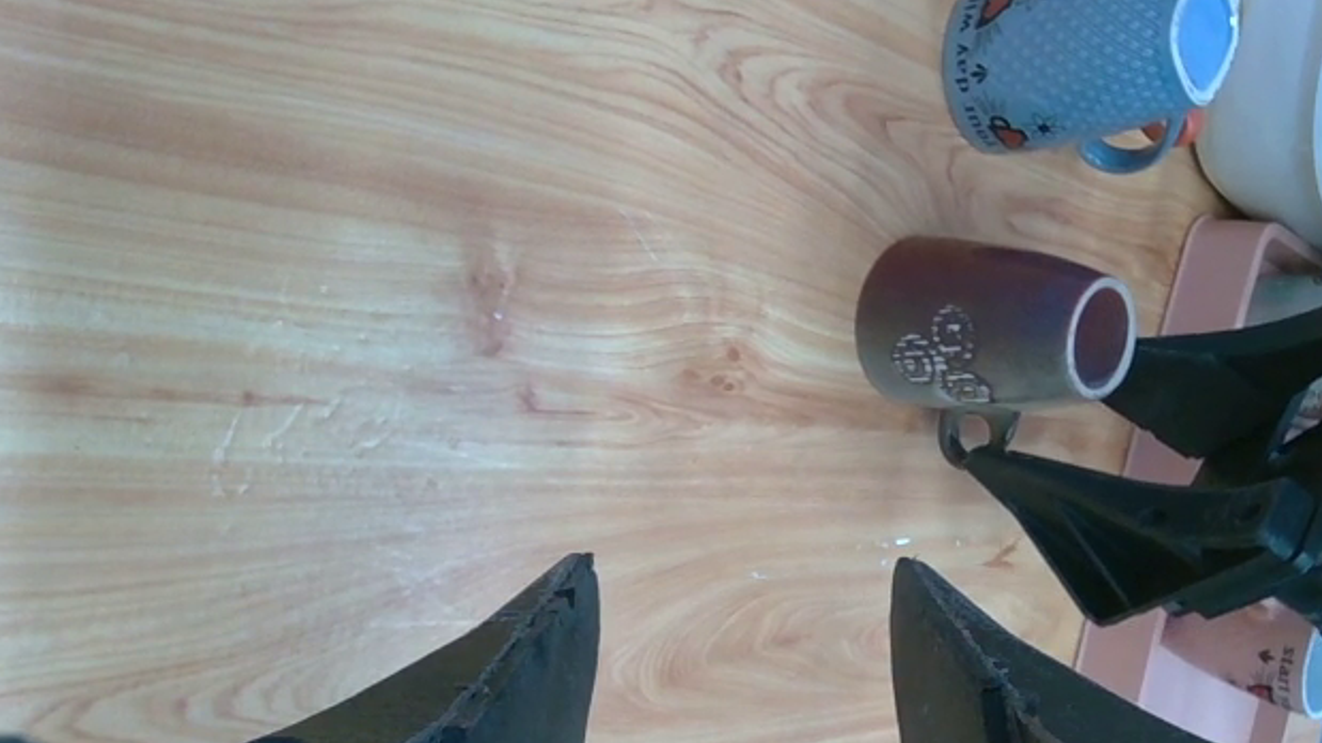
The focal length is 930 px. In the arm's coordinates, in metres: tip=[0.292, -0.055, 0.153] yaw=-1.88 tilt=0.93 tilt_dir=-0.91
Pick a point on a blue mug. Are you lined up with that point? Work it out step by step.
Blue mug: pixel (1090, 43)
Going straight down, the gripper lands at: (431, 449)
Offset right in the picture ≈ 0.211 m
Offset up in the picture ≈ 0.135 m
Picture right, in the arm's axes = (cos(yaw), sin(yaw)) = (cos(-1.88), sin(-1.88)) = (-0.304, -0.953)
Picture up, in the arm's axes = (-sin(yaw), cos(yaw)) = (0.953, -0.304)
Move = offset right × picture right + offset up × picture up = 0.211 × (-0.304, -0.953) + 0.135 × (0.953, -0.304) = (0.065, -0.242) m
Goal = tip + move = (0.292, -0.055) + (0.065, -0.242) = (0.357, -0.297) m
Length of the move = √(0.065² + (-0.242)²) = 0.251 m
Lined up (within 0.02 m)? 0.251 ≥ 0.02, so no
